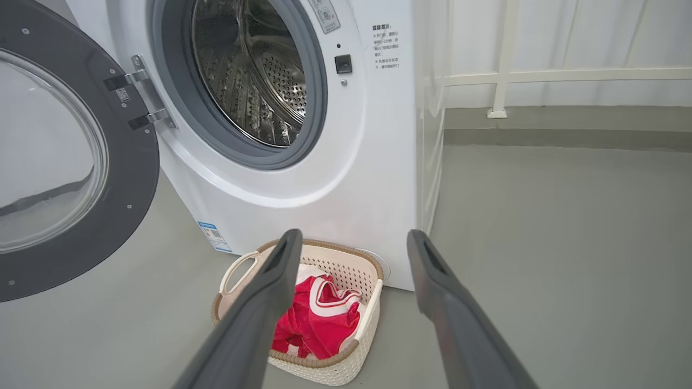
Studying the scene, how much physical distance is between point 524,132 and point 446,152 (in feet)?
0.968

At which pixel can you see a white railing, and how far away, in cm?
(502, 76), 104.4 cm

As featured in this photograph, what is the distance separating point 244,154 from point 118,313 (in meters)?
0.592

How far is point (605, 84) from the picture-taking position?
1038 millimetres

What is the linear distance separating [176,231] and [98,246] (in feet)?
1.745

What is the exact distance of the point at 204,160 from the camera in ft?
1.902

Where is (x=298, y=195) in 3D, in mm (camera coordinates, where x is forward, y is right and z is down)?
(538, -94, -43)

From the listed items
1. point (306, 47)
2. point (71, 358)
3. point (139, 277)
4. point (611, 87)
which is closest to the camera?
point (306, 47)

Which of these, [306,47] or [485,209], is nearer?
[306,47]

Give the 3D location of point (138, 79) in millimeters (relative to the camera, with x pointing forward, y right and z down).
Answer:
(480, -381, -254)

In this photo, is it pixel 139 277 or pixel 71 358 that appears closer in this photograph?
pixel 71 358

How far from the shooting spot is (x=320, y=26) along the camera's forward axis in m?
0.334

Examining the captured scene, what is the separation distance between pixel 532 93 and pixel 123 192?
4.876ft

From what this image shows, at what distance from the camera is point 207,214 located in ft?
2.249

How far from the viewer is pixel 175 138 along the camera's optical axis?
0.569 meters

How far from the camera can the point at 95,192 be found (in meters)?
0.460

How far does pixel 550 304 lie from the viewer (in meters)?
0.524

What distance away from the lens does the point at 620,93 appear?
3.380 ft
